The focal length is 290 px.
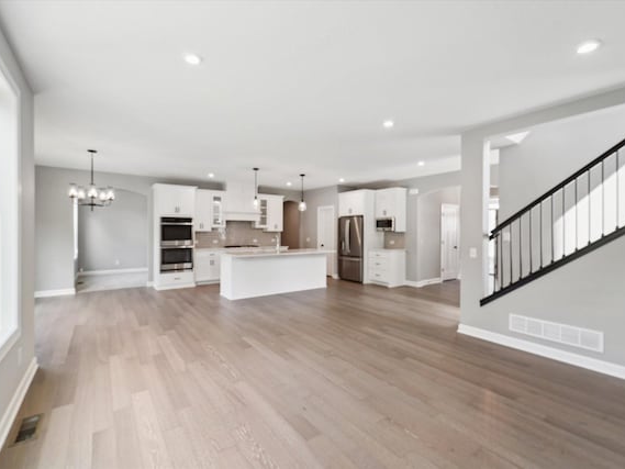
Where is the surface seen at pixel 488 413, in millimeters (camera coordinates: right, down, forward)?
(1355, 1381, 2297)

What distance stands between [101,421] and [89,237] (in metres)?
9.17

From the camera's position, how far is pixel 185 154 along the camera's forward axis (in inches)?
209

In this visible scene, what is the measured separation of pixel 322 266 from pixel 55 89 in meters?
5.72

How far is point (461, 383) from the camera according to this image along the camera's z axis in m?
2.74

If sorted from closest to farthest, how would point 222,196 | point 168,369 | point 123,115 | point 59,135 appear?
point 168,369, point 123,115, point 59,135, point 222,196

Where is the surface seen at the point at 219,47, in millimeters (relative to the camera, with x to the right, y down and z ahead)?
(-704, -1407, 2198)

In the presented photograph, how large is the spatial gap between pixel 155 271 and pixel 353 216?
5212 millimetres

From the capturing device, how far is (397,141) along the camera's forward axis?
4563mm

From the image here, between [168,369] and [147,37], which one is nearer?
[147,37]

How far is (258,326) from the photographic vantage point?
429cm

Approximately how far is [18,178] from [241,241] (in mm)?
6504

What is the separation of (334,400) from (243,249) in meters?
4.90

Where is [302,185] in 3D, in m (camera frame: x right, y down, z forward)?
(-0.30, -1.46, 8.67)

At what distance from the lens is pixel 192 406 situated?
232cm

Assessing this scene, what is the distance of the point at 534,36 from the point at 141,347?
4736mm

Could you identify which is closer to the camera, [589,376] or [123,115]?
[589,376]

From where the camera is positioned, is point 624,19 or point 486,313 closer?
point 624,19

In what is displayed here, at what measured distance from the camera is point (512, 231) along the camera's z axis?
4.78 m

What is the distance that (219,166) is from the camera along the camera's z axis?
20.6ft

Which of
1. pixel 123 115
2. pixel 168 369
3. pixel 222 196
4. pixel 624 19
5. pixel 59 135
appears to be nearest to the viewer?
pixel 624 19

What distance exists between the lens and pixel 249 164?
6.06m

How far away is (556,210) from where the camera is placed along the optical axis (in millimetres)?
4437
